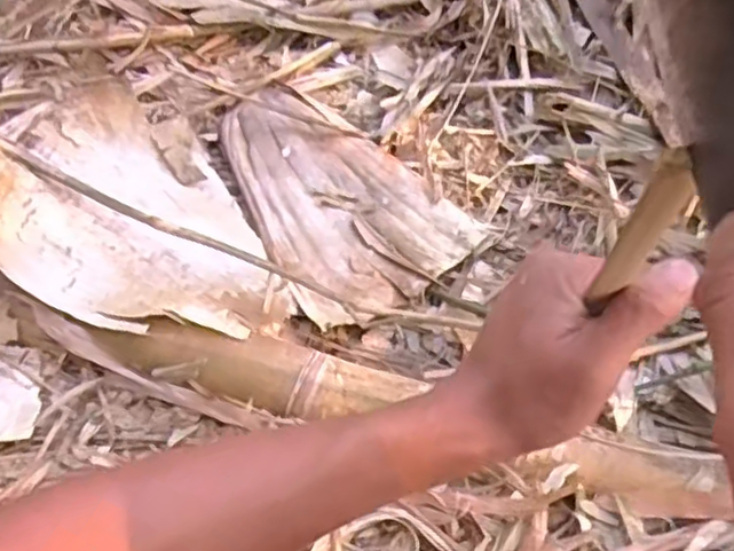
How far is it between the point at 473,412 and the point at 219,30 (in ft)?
2.865

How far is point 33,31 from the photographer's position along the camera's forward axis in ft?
3.327

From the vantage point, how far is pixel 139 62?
1.015m

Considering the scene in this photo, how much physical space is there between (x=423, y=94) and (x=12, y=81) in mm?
525

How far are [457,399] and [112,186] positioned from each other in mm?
639

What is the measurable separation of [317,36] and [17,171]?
475 mm

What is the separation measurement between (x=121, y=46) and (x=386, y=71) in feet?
1.189

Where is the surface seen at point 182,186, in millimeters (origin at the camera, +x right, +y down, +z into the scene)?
(-216, -105, 890)

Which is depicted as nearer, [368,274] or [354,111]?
[368,274]

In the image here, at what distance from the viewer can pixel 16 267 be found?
0.748m

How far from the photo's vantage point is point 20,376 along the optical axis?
2.395 ft

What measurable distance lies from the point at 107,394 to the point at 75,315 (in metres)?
0.082

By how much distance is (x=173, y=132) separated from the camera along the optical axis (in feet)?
3.008

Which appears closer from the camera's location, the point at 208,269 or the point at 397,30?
the point at 208,269

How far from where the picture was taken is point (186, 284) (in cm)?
80.9

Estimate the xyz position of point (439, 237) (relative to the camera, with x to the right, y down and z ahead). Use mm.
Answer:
(84, -44, 884)

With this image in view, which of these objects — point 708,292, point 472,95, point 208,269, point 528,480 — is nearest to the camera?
point 708,292

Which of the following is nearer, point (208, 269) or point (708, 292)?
point (708, 292)

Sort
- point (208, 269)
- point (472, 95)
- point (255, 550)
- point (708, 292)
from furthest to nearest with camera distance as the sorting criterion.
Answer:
point (472, 95) > point (208, 269) > point (255, 550) > point (708, 292)

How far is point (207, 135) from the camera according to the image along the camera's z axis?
96.5 centimetres

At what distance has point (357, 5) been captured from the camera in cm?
111.9

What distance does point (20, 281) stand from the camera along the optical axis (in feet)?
2.426

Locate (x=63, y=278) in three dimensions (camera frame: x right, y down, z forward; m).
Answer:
(-0.303, 0.003, 0.758)
